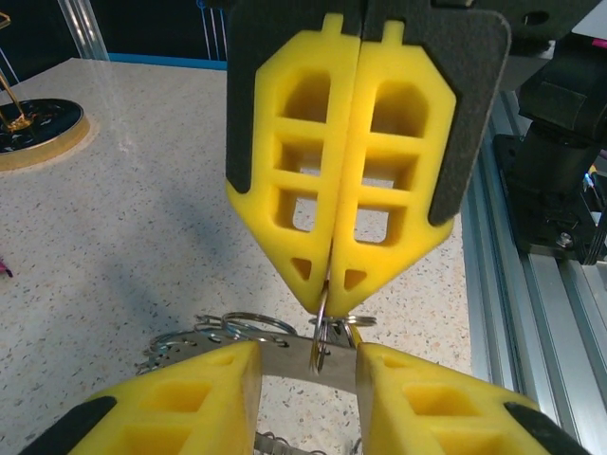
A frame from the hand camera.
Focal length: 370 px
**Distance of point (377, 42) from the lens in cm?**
6.7

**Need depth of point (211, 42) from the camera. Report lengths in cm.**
69.0

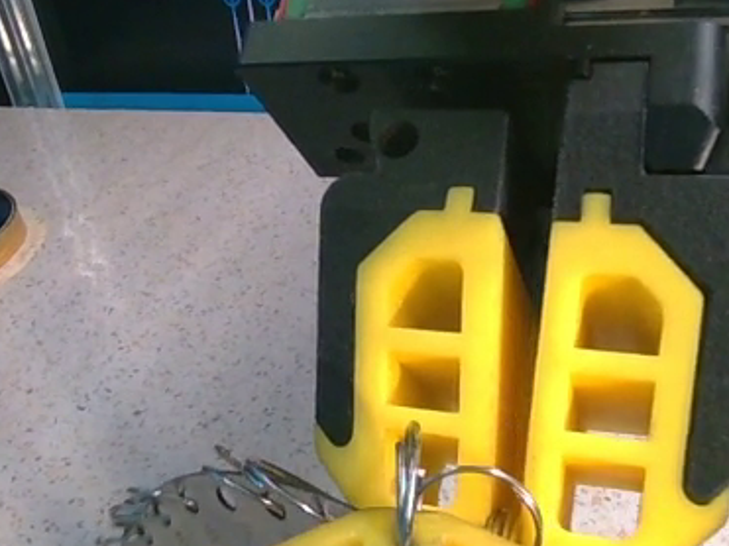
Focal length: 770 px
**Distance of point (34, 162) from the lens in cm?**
67.3

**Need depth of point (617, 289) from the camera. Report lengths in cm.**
9.7

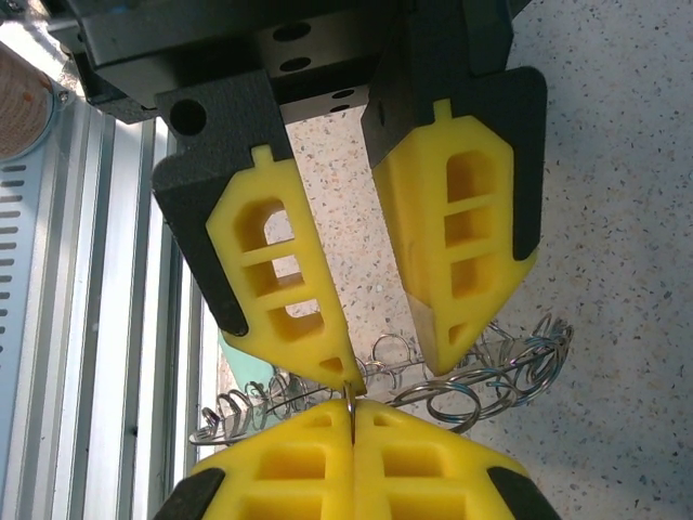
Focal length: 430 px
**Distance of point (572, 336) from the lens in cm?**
22.8

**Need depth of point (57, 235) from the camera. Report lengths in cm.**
27.4

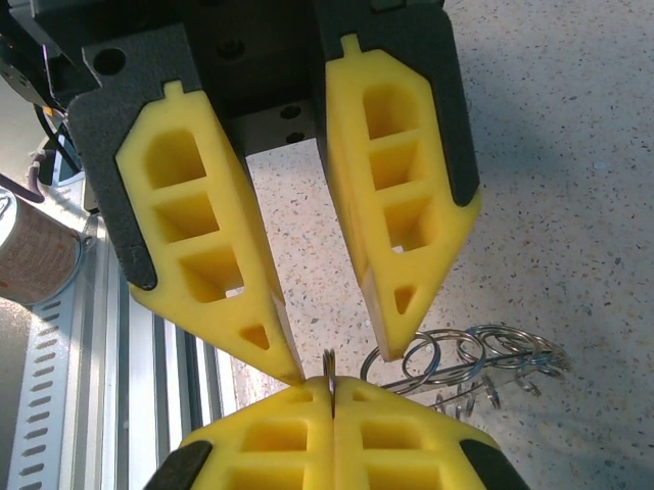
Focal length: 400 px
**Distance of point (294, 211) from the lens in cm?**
31.3

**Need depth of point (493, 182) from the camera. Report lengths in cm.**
28.5

